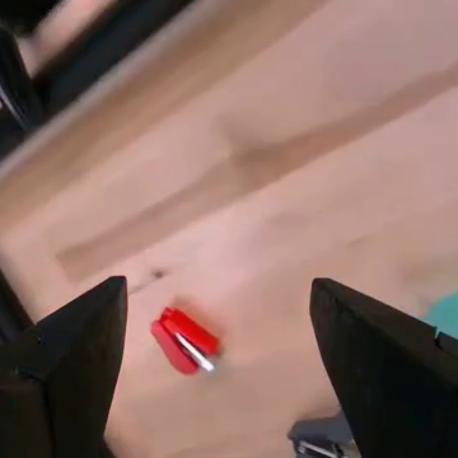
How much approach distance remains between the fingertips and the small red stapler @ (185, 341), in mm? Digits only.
108
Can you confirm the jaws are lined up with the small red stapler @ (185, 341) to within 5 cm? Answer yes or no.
no
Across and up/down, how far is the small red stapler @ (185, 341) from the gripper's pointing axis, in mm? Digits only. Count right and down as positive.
-9, 87
